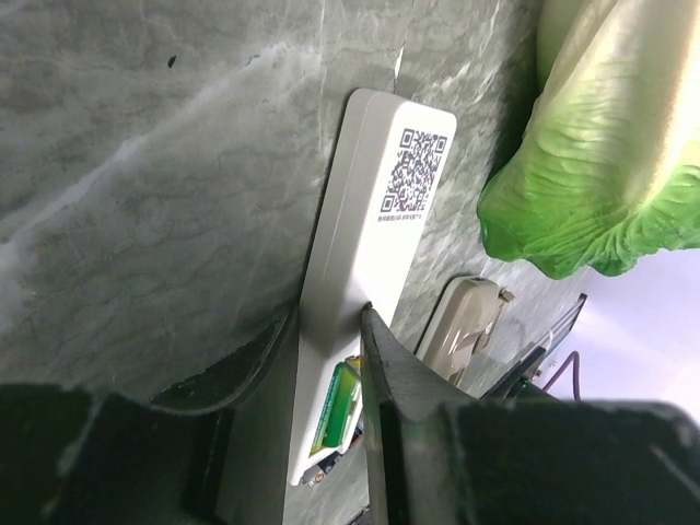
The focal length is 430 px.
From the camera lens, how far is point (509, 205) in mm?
214

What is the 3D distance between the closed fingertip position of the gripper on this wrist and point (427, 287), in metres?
0.093

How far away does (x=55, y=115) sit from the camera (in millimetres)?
76

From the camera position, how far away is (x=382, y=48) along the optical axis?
12.8 cm

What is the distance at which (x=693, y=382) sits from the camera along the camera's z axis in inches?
25.35

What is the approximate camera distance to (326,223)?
0.136 m

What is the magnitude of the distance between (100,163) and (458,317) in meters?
0.197

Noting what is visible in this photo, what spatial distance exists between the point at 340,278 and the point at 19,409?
0.343ft

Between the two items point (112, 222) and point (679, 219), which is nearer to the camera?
point (112, 222)

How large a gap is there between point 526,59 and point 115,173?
0.612ft

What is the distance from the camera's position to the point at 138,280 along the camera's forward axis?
103 mm

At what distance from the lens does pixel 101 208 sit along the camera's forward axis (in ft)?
0.293

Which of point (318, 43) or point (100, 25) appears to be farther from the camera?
point (318, 43)

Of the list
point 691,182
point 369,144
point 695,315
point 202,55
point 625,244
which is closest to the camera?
point 202,55

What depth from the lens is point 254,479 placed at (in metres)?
0.077

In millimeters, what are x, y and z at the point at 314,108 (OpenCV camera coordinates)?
(-10, -44, 119)

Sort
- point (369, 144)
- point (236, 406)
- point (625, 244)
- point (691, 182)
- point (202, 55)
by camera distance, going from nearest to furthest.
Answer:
point (236, 406) → point (202, 55) → point (369, 144) → point (691, 182) → point (625, 244)

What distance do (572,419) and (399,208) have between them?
4.16 inches

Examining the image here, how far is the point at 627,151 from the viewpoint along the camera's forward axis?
16.0 cm

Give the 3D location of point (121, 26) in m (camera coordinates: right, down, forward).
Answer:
(-0.042, -0.044, 0.078)

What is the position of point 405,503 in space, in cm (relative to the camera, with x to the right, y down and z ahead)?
(0.8, 3.4, 6.0)

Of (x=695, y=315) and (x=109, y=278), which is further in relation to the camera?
(x=695, y=315)

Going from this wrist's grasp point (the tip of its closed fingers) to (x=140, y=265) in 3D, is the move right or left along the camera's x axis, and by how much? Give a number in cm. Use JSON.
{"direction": "left", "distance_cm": 4.4}

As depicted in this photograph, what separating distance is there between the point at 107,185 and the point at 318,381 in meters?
0.092

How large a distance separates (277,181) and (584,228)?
0.511ft

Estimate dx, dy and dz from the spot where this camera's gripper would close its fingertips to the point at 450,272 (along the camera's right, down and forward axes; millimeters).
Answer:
(63, -13, 93)

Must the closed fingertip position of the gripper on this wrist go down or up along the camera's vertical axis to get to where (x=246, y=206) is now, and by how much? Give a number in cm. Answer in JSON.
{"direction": "up", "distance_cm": 3.4}
